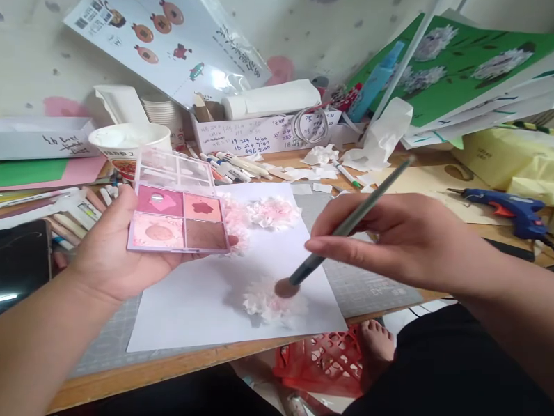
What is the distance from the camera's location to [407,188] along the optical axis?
452 mm

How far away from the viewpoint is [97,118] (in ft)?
1.463

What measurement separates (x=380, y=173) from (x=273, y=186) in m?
0.242

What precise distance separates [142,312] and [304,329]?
0.547 feet

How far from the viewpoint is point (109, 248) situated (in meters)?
0.146

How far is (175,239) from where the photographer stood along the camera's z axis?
0.184 m

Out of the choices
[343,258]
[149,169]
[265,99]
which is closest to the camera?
[343,258]

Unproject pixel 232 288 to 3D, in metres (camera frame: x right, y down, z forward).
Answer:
(-0.051, 0.121, 0.234)

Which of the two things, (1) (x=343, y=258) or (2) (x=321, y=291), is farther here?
(2) (x=321, y=291)

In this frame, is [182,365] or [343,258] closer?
[343,258]

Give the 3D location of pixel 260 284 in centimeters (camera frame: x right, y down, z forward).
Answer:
(-1.9, 11.0, 22.7)

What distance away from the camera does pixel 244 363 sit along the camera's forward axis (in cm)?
67.4

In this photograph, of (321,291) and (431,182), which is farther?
(431,182)

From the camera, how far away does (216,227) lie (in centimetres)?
22.4

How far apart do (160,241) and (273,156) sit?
40.6 cm

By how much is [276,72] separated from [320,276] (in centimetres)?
57.6

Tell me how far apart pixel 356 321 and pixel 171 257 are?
0.213m

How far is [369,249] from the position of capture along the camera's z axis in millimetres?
125

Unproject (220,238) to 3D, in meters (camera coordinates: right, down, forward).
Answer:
(-0.059, 0.043, 0.217)

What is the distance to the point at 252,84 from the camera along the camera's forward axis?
0.507 meters

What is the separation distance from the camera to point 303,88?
0.449 metres

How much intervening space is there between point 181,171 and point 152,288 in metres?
0.187

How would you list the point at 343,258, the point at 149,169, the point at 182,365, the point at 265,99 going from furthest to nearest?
the point at 265,99, the point at 149,169, the point at 182,365, the point at 343,258
